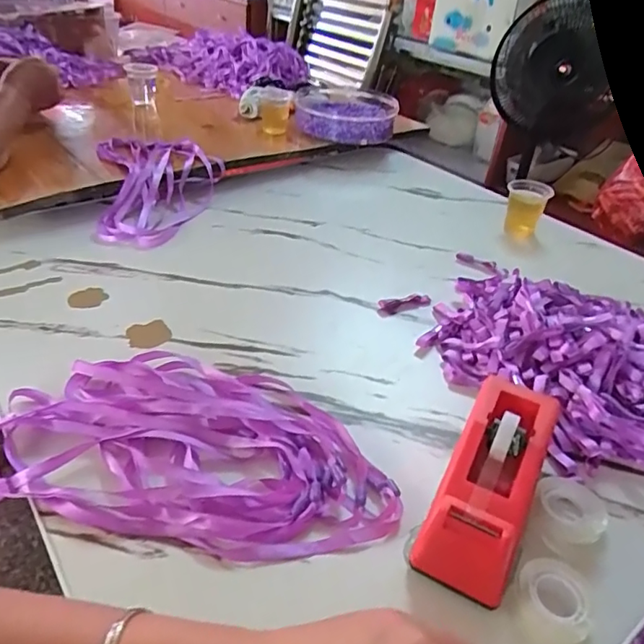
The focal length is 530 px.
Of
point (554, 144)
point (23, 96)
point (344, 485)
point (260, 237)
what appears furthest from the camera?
point (554, 144)

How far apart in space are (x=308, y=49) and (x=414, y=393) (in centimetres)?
231.9

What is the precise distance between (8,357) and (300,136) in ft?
2.214

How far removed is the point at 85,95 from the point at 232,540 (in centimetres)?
112.7

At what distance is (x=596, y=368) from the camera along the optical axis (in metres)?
0.495

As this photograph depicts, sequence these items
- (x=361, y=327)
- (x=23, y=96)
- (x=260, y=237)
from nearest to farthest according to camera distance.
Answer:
(x=361, y=327) → (x=260, y=237) → (x=23, y=96)

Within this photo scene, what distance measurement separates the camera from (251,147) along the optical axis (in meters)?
1.041

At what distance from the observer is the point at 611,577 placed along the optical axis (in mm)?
370

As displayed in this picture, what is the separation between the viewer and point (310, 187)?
945mm

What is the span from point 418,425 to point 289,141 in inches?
28.40

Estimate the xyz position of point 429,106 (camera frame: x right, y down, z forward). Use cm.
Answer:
(47.5, -94.9, 234.4)

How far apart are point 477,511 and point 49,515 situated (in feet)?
0.960

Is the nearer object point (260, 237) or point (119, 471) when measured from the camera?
point (119, 471)

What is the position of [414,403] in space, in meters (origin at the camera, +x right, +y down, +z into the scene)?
(0.085, 0.076, 0.492)

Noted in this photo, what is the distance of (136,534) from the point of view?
367 mm

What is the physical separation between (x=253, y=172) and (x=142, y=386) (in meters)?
0.565

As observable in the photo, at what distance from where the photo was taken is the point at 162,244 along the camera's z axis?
73.1 centimetres

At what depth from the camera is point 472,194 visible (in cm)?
97.1

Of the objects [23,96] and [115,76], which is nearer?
[23,96]

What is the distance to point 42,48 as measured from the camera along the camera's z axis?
137.3 centimetres

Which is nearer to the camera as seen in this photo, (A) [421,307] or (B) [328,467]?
(B) [328,467]

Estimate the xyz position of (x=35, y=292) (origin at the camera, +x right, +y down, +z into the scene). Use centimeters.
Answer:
(-32.8, -3.4, 61.1)

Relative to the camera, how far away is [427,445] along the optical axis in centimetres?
45.9
